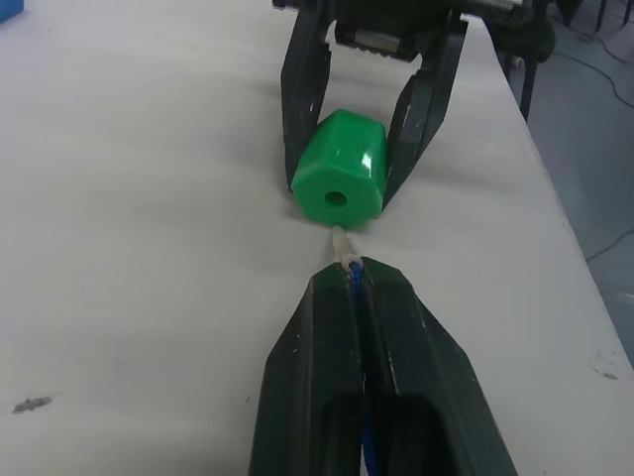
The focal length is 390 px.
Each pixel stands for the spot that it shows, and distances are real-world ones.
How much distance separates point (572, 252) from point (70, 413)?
17.5 cm

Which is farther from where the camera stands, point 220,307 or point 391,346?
point 220,307

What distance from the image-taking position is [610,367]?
11.9 cm

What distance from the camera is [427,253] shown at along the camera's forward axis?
0.141 m

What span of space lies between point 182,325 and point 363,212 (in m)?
0.066

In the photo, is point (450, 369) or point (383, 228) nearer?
point (450, 369)

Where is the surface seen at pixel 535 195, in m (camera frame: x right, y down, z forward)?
(0.099, -0.018, 0.172)

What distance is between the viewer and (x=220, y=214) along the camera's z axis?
0.139m

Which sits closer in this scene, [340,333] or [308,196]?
[340,333]

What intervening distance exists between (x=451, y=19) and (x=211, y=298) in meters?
0.122

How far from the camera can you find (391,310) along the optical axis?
6.8cm

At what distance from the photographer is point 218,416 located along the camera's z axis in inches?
3.75

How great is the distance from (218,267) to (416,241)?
0.072m

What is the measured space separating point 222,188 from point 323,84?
5.5cm

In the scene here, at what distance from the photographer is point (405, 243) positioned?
0.142 metres

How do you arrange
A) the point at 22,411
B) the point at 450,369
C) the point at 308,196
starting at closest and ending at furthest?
the point at 450,369, the point at 22,411, the point at 308,196

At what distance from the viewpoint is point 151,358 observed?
4.05 inches

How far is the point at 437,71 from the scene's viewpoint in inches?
5.26

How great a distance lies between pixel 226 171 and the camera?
0.154 m

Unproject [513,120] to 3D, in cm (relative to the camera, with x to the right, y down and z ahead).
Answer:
(11.2, -6.5, 21.7)

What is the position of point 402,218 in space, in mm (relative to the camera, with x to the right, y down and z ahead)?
(34, -7, 150)

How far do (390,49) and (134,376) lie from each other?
0.144 meters

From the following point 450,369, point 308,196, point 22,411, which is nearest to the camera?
point 450,369
